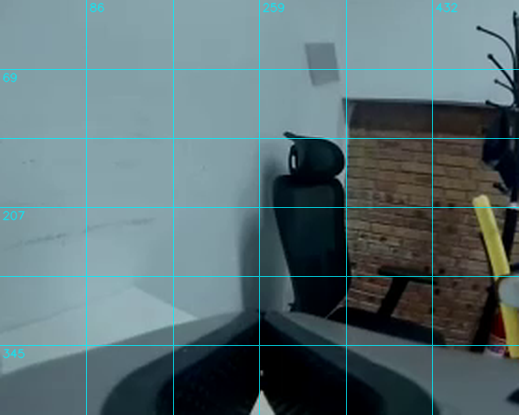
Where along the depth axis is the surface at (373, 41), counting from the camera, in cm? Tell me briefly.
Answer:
About 125.9 centimeters from the camera.
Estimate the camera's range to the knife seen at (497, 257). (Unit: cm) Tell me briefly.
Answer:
I'd say 19.1 centimeters.
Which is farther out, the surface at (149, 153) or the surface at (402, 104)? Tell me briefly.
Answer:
Farther: the surface at (402, 104)
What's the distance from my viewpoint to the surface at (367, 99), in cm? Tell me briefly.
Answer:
That's 137.1 centimeters.
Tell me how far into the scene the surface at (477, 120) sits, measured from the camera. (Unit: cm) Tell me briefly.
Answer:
Close to 124.6 centimeters.
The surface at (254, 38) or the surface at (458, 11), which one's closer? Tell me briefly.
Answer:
Pretty sure it's the surface at (254, 38).
